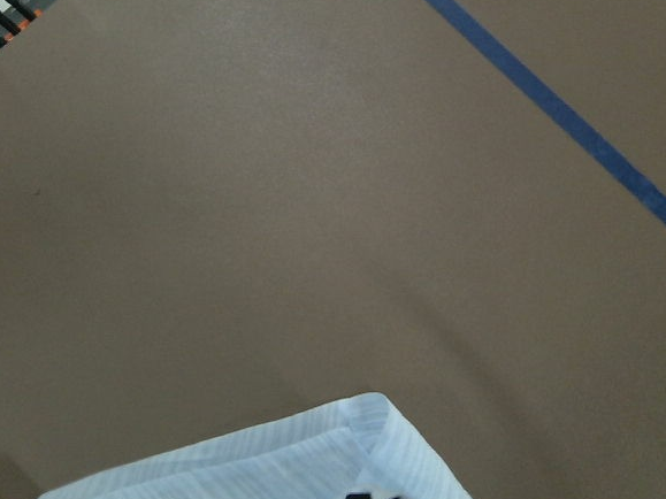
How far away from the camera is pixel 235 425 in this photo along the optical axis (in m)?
0.244

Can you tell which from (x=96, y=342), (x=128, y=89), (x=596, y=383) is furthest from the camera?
(x=128, y=89)

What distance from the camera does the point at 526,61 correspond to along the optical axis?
25.8 cm

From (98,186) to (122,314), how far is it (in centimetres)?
6.7

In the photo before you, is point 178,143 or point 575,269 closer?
point 575,269

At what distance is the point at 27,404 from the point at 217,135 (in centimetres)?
16.0

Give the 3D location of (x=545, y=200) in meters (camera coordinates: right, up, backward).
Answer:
(0.098, 0.023, -0.246)

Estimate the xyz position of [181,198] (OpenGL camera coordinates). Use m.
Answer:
(-0.076, 0.026, -0.264)

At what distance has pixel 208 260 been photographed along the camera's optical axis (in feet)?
0.845

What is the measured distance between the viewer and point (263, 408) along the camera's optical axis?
243mm

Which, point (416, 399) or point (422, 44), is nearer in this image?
point (416, 399)

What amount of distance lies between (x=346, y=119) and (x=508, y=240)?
3.83 inches

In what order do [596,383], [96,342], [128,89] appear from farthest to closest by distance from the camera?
[128,89] → [96,342] → [596,383]

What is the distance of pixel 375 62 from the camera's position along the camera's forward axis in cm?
26.6

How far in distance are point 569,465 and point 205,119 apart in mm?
232

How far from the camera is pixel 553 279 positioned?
9.46 inches

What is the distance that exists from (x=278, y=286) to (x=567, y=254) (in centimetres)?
13.3

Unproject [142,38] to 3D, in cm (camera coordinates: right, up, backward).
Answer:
(-10.2, 11.3, -28.0)

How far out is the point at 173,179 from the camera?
0.266 m

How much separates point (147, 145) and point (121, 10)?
0.263 ft

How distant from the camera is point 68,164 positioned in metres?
0.273

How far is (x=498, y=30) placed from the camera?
26.2 centimetres
